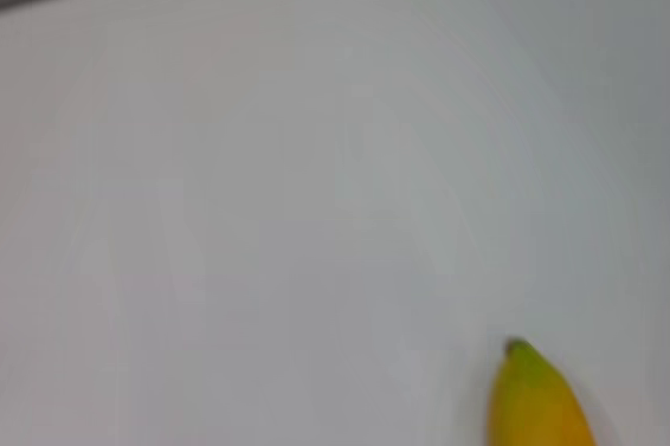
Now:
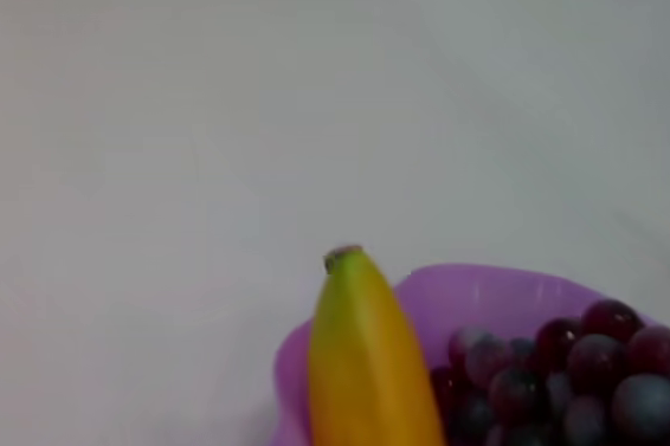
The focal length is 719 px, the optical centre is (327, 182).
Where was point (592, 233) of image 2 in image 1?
out of view
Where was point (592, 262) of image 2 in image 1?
out of view
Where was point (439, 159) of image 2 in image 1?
out of view
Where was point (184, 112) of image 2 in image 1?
[639, 9]
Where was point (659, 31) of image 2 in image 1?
out of view
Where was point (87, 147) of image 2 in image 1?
[564, 57]
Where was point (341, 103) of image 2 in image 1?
out of view
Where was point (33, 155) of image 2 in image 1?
[524, 72]
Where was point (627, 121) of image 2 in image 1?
out of view
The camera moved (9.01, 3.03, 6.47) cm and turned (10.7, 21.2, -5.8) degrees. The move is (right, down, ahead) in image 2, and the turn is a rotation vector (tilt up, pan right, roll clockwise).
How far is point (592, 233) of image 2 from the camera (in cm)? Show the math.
Match in image 1: out of view, so can't triangulate
Estimated depth ≈ 37.6 cm
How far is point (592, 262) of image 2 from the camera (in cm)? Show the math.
Match in image 1: out of view, so can't triangulate
Estimated depth ≈ 35.9 cm
